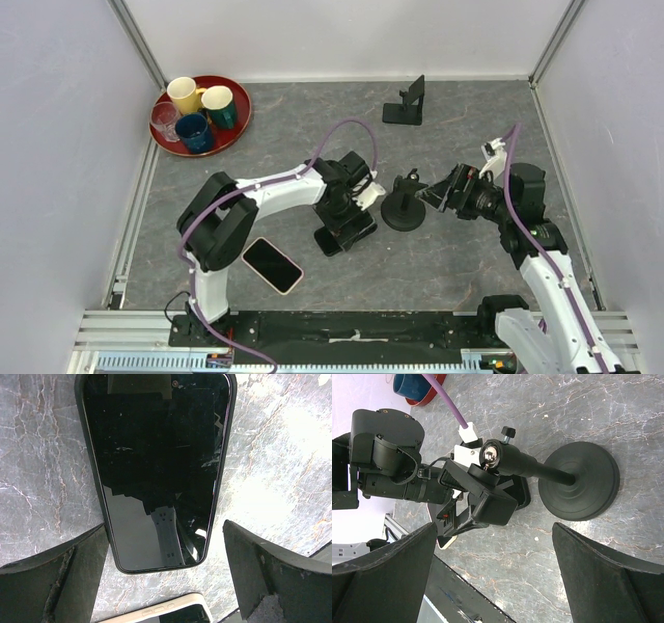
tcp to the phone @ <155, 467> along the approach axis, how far I'd say 0.7 cm.
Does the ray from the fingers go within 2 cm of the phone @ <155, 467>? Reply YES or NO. NO
